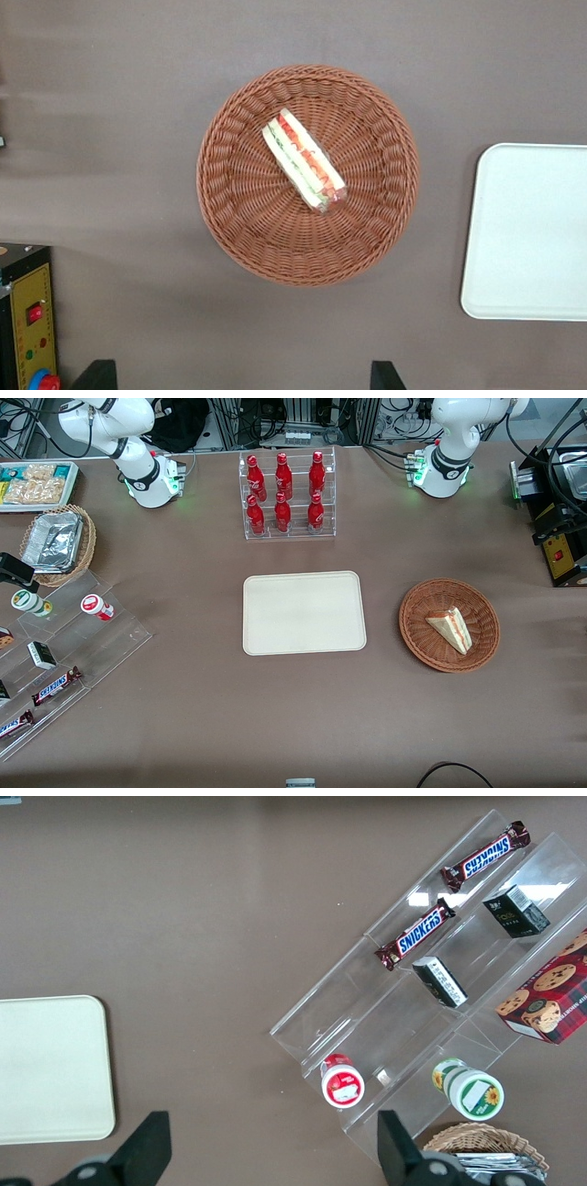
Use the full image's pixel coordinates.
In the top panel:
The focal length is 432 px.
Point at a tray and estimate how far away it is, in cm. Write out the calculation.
Location: (554, 235)
Opposite edges: (545, 320), (549, 145)
Size in the image = sqrt((549 - 545)^2 + (320 - 145)^2) = 175 px
Actual size: about 27.2 cm
Distance from the camera = focal length * actual size / size in the image = 432 * 27.2 / 175 = 67.1 cm
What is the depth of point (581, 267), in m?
0.65
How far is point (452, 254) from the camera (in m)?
0.65
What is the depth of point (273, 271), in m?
0.61
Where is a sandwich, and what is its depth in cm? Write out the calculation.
Location: (304, 163)
Opposite edges: (286, 172), (319, 149)
Size in the image = sqrt((319 - 286)^2 + (172 - 149)^2) = 40 px
Actual size: about 5.0 cm
Distance from the camera = focal length * actual size / size in the image = 432 * 5.0 / 40 = 54.0 cm
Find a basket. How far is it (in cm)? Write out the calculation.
Location: (365, 224)
Opposite edges: (197, 175), (417, 175)
Size in the image = 417 - 197 = 220 px
Actual size: about 29.2 cm
Distance from the camera = focal length * actual size / size in the image = 432 * 29.2 / 220 = 57.3 cm
